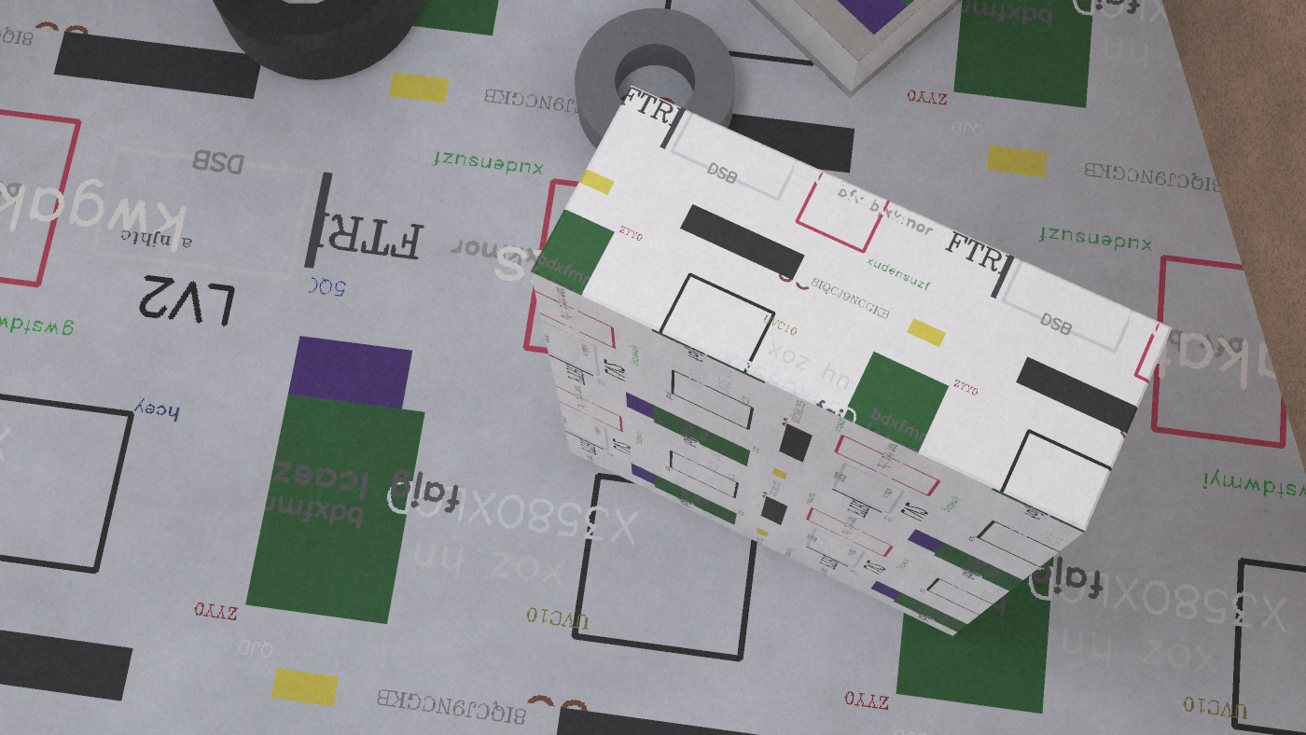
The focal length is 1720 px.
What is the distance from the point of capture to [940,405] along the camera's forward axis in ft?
1.466

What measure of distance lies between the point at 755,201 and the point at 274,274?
0.280 metres

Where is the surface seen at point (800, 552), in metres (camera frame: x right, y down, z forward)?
(0.054, 0.068, 0.628)

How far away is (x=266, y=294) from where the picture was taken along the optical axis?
0.677 meters

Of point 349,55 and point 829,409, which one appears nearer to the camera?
point 829,409

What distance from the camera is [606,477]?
0.656 meters

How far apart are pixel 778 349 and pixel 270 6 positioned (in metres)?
0.319

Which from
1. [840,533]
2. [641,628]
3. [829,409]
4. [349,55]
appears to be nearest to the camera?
[829,409]

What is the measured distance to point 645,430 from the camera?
566mm

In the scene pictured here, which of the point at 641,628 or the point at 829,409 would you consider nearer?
the point at 829,409

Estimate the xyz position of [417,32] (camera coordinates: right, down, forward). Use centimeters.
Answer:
(-9.7, -13.8, 70.9)

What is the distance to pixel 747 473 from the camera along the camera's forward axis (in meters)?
0.553

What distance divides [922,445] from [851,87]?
286mm

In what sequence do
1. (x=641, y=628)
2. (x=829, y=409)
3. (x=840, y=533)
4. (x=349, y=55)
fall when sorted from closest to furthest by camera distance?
(x=829, y=409) < (x=840, y=533) < (x=641, y=628) < (x=349, y=55)

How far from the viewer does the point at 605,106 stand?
67.8 cm

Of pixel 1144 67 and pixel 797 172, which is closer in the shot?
pixel 797 172

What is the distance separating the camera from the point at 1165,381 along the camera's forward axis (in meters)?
0.666

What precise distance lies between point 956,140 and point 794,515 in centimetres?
19.8

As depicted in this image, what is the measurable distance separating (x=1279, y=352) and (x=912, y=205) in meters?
0.151

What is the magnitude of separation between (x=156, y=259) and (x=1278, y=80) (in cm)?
43.1

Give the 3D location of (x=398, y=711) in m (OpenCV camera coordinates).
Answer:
(-0.094, 0.127, 0.632)

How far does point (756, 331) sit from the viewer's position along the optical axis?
1.485ft

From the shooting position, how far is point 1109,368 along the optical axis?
0.449 meters
